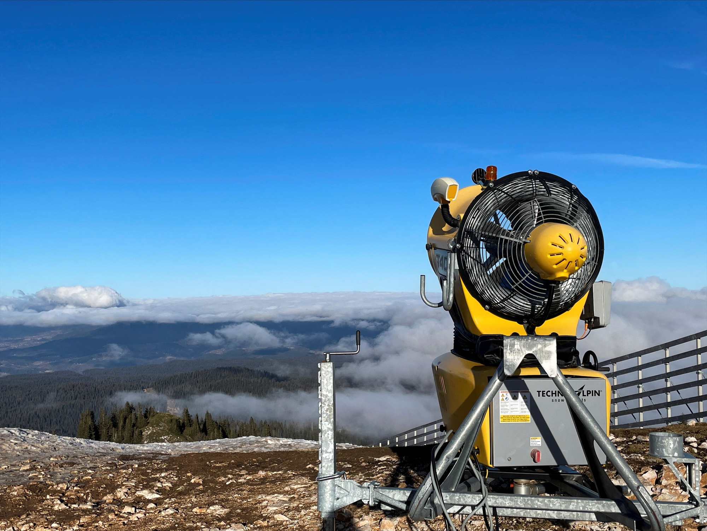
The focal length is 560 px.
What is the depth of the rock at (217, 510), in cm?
751.6
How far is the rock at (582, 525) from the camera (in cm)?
592.2
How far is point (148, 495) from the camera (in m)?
8.375
